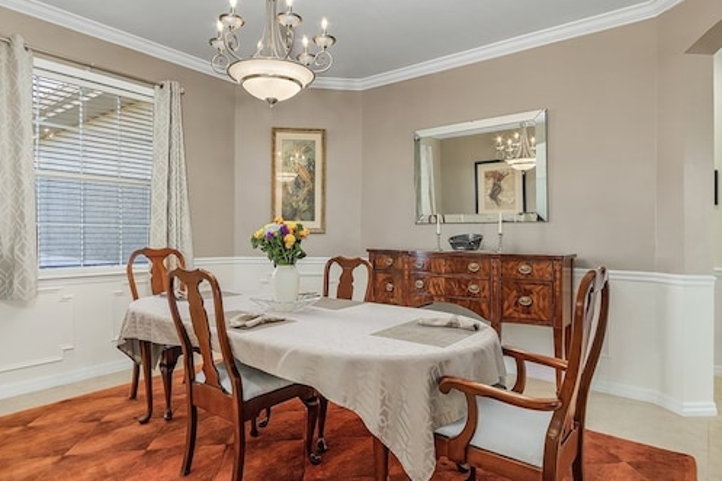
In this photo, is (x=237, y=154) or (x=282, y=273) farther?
(x=237, y=154)

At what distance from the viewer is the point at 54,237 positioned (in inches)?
138

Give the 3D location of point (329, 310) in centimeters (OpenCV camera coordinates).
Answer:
(-18, 39, 261)

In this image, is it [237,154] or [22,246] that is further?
[237,154]

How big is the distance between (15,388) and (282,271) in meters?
2.38

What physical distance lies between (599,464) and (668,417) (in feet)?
3.43

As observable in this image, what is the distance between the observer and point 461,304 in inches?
147

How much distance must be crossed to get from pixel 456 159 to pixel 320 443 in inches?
112

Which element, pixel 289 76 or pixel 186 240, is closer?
pixel 289 76

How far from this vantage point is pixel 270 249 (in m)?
2.47

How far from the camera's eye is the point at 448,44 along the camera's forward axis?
161 inches

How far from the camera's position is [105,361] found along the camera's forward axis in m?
3.81

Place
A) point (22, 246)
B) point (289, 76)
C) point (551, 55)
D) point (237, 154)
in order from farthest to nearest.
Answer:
1. point (237, 154)
2. point (551, 55)
3. point (22, 246)
4. point (289, 76)

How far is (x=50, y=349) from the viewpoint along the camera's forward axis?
3.46 meters

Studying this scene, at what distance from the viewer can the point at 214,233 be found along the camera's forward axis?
4612 millimetres

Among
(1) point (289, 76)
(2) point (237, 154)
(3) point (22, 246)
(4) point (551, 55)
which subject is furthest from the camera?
(2) point (237, 154)

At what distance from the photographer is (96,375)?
3.73m

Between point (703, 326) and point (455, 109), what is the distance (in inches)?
100

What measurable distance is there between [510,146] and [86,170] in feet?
11.6

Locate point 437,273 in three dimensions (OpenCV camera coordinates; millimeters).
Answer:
(620, 272, 3832)

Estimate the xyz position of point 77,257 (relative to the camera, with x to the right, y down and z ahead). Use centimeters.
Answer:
(-229, 14, 365)

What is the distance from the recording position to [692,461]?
2.53 metres

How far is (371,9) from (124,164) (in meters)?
2.42
